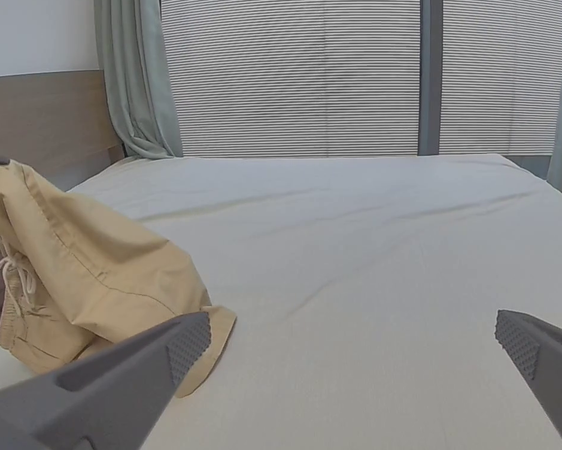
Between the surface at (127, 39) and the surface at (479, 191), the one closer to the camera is the surface at (479, 191).
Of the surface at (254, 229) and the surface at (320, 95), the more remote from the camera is the surface at (320, 95).
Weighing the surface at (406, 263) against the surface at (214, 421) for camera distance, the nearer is the surface at (214, 421).
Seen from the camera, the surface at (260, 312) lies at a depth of 0.56 m.
